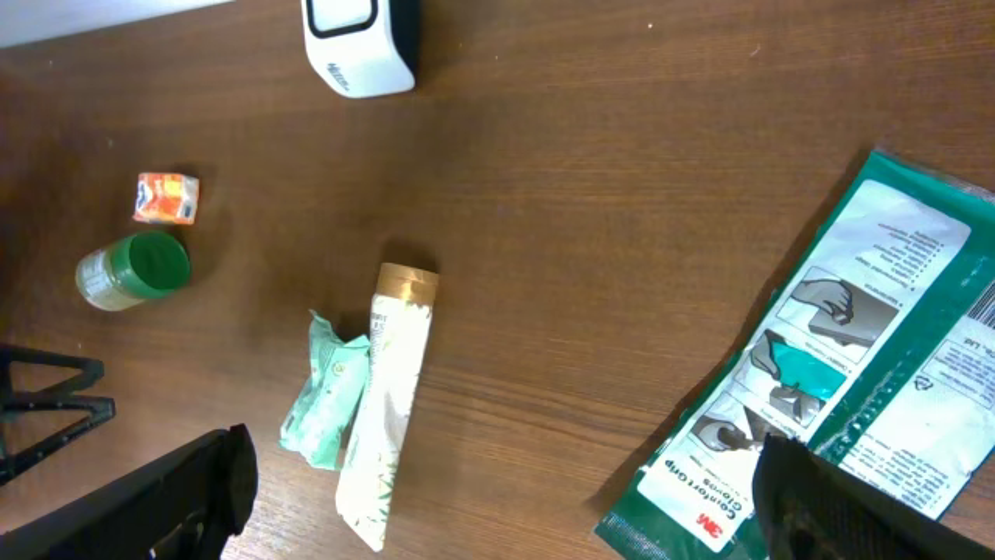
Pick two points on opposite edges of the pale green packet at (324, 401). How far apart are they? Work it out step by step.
Physical span ≈ 10.3 cm
Endpoints: (309, 462), (341, 339)
Apparent span = √((341 - 309)² + (462 - 339)²) = 127 px
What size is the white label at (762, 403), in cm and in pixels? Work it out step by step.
Physical span ≈ 24.6 cm
Endpoints: (673, 517), (921, 203)
Apparent span = √((921 - 673)² + (517 - 203)²) = 400 px
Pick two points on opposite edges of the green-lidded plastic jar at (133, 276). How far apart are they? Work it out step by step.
Physical span ≈ 6.2 cm
Endpoints: (122, 240), (142, 301)
Apparent span = √((142 - 122)² + (301 - 240)²) = 64 px
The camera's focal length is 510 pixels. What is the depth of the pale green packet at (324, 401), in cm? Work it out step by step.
Distance = focal length · physical span / apparent span = 510 · 10.3 / 127 = 41.4 cm
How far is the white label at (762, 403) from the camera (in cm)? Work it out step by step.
Distance = focal length · physical span / apparent span = 510 · 24.6 / 400 = 31.4 cm
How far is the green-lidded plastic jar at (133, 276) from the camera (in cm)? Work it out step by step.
Distance = focal length · physical span / apparent span = 510 · 6.2 / 64 = 49.4 cm
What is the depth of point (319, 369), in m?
0.405
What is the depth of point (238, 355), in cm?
49.7
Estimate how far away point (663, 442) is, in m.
0.340
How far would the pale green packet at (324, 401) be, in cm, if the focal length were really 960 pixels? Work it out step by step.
Distance = focal length · physical span / apparent span = 960 · 10.3 / 127 = 77.9 cm
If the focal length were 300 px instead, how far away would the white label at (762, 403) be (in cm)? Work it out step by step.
Distance = focal length · physical span / apparent span = 300 · 24.6 / 400 = 18.4 cm
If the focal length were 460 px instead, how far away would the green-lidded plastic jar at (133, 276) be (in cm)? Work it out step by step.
Distance = focal length · physical span / apparent span = 460 · 6.2 / 64 = 44.6 cm
